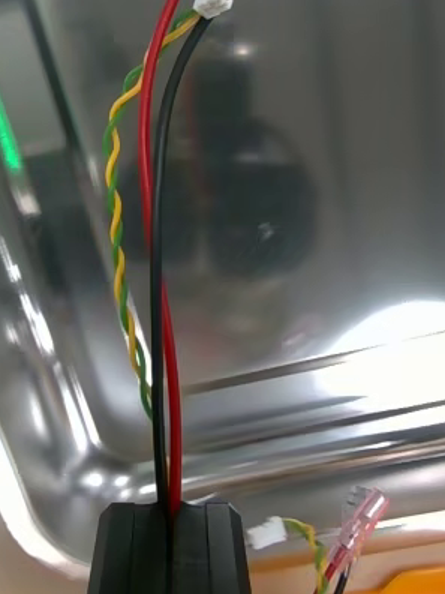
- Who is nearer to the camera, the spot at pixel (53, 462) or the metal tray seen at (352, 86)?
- The metal tray seen at (352, 86) is the nearer one.
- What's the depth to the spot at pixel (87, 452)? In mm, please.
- Roughly 219 millimeters.
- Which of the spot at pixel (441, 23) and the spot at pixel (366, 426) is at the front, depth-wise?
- Should be the spot at pixel (441, 23).
